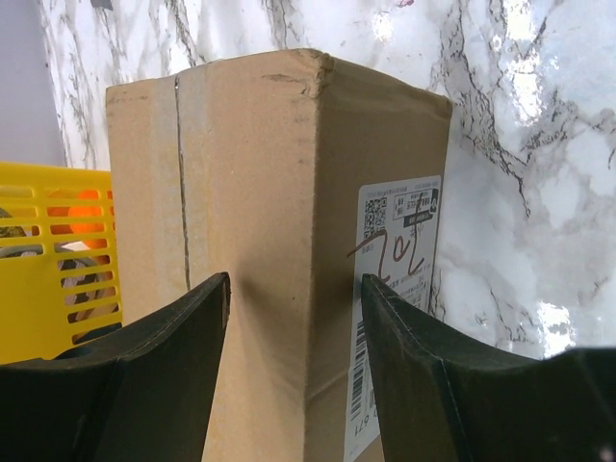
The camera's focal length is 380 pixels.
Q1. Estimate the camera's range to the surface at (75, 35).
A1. 49.4 centimetres

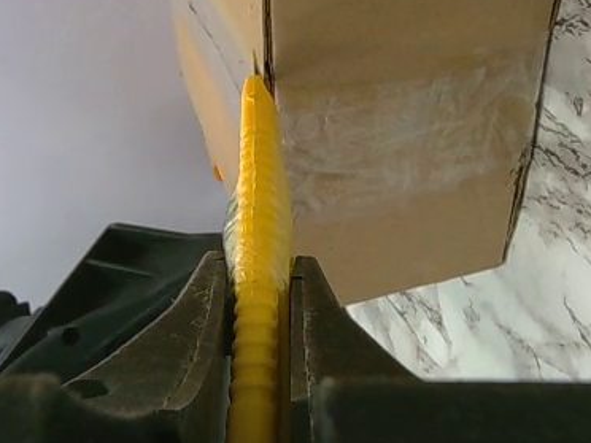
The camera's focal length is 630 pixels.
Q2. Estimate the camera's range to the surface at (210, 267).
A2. 13.3 centimetres

